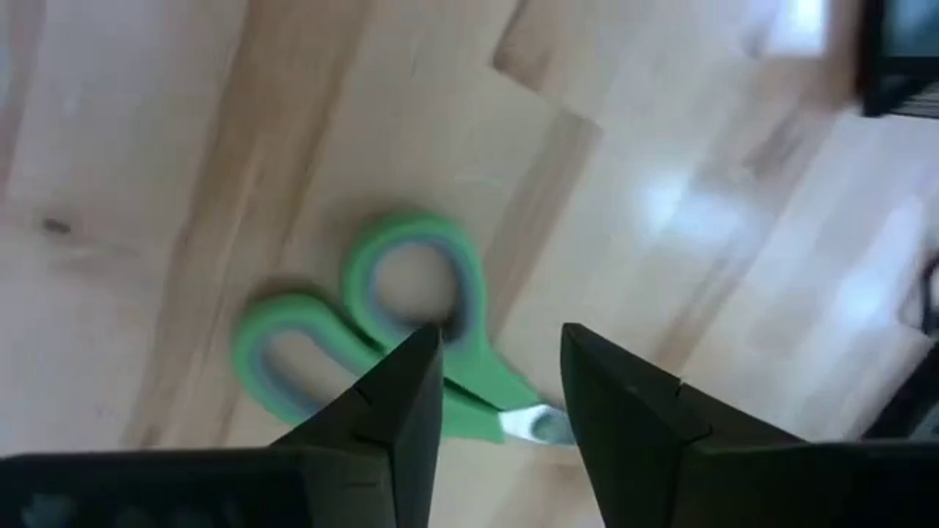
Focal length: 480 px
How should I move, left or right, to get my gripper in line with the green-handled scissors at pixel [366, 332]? The green-handled scissors at pixel [366, 332]? left.
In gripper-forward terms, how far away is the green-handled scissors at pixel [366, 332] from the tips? About 0.029 m.
